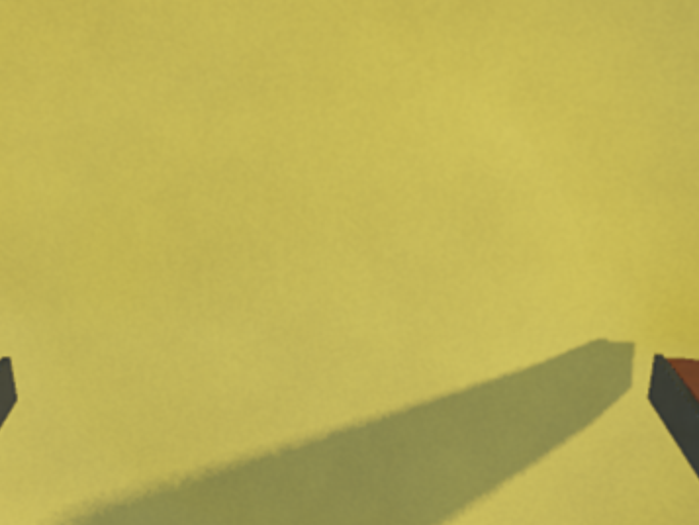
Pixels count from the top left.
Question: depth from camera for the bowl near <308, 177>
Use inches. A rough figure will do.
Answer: 4 inches.

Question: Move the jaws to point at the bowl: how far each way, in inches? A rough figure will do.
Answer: 0 inches to the left and 1 inch up to line up with the bowl.

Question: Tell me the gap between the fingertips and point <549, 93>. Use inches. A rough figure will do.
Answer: 2 inches, roughly.

